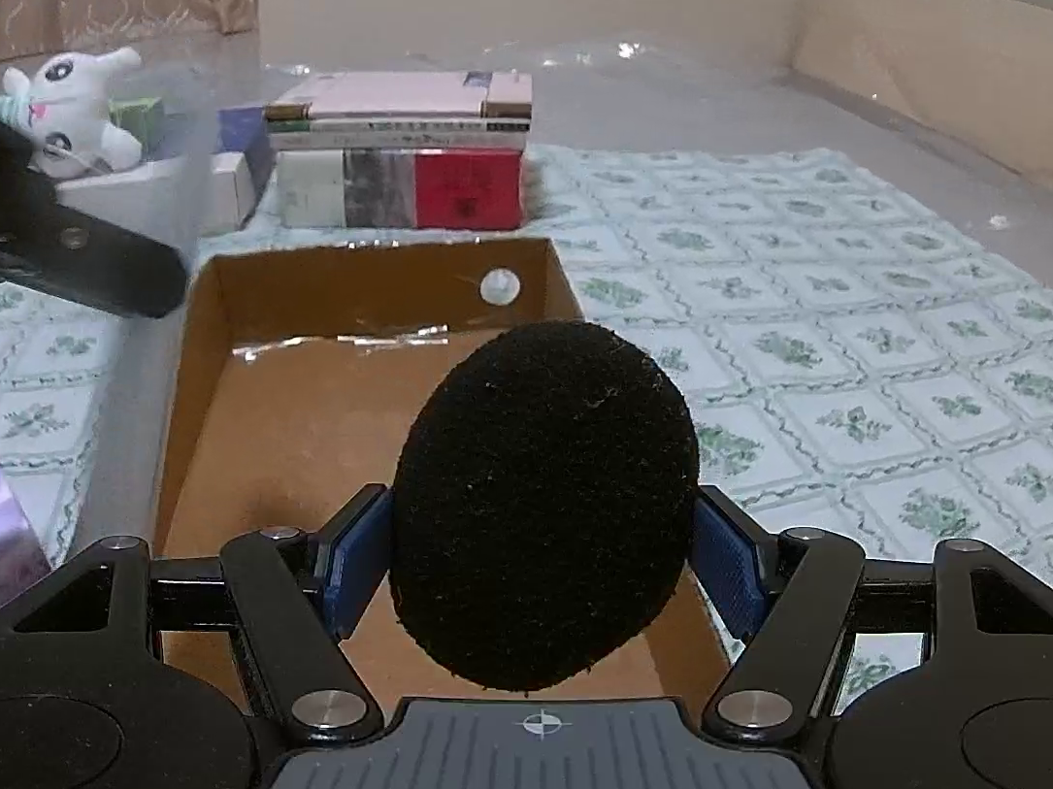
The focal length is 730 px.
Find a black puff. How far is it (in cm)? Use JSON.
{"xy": [543, 500], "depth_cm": 12.6}
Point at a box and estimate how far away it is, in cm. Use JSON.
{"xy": [194, 393], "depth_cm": 35.9}
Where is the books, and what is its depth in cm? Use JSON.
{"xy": [403, 160], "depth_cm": 60.4}
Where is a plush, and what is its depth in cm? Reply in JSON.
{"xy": [68, 112], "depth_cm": 52.9}
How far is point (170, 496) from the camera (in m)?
0.308
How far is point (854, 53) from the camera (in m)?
1.393
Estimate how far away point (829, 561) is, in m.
0.086
